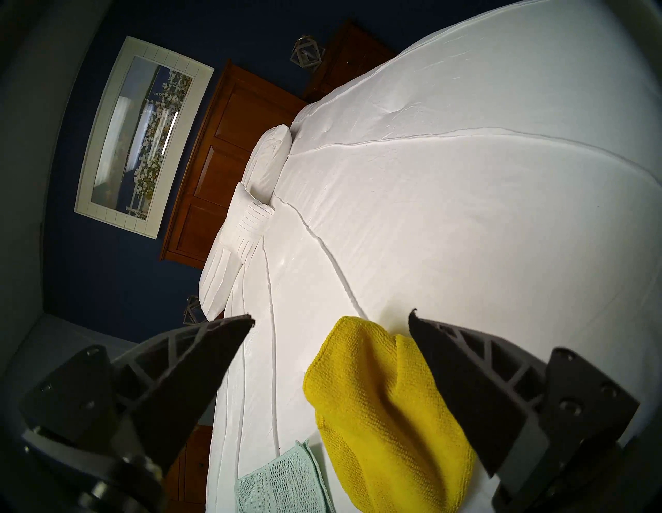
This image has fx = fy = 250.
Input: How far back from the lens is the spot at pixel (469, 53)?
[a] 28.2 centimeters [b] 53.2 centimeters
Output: [a] 28.2 centimeters
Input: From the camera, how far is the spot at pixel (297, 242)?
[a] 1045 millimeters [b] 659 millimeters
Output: [b] 659 millimeters
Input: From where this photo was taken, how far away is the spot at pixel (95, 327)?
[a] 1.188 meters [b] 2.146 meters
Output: [b] 2.146 meters
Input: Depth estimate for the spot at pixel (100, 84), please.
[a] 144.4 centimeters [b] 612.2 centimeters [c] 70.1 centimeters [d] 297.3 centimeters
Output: [a] 144.4 centimeters
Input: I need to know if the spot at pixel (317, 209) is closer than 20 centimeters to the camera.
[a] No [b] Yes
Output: [a] No
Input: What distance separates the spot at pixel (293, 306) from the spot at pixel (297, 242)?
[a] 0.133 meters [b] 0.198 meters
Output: [b] 0.198 meters
